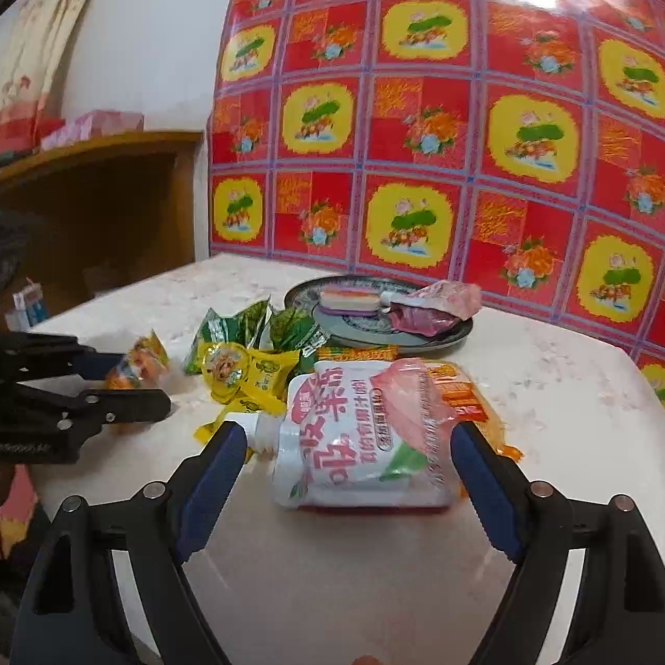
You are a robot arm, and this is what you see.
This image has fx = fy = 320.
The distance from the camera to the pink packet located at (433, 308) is 0.247 metres.
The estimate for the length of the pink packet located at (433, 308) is 0.084 metres.
